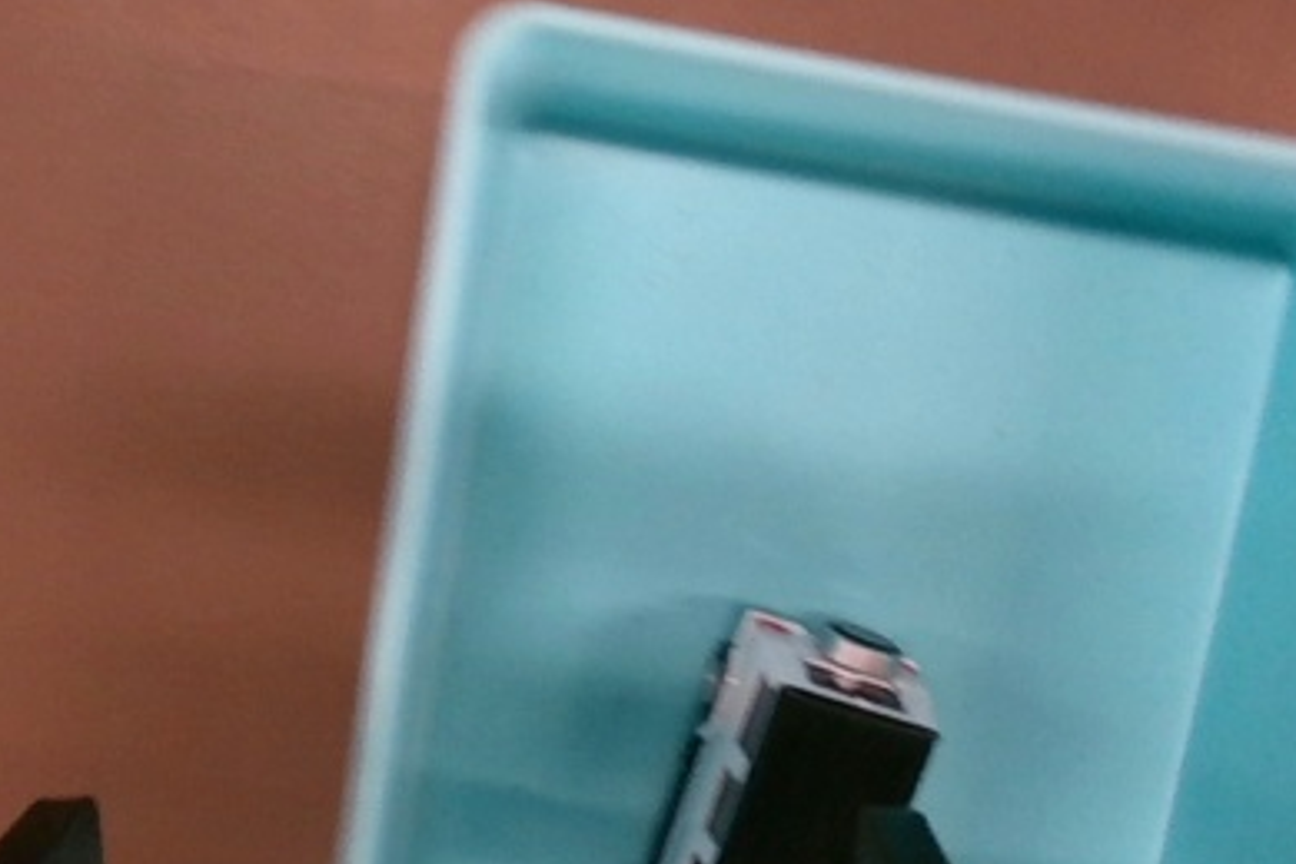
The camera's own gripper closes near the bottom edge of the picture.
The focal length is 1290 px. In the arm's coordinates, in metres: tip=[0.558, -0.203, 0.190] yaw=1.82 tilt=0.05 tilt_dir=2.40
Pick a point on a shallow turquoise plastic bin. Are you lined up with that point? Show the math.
Shallow turquoise plastic bin: pixel (1184, 433)
Spot straight below the gripper: (498, 531)
Error right in the image ≈ 0.193 m
Error up in the image ≈ 0.024 m
Image right, in the arm's axes = (cos(yaw), sin(yaw)) = (cos(1.82), sin(1.82)) = (-0.247, 0.969)
Image up, in the arm's axes = (-sin(yaw), cos(yaw)) = (-0.969, -0.247)
Move = error right * image right + error up * image up = 0.193 * (-0.247, 0.969) + 0.024 * (-0.969, -0.247) = (-0.071, 0.181) m
Target = tip + move = (0.558, -0.203) + (-0.071, 0.181) = (0.487, -0.022) m
Length of the move = sqrt((-0.071)^2 + 0.181^2) = 0.194 m
Lined up (within 0.02 m)? 0.194 >= 0.02, so no
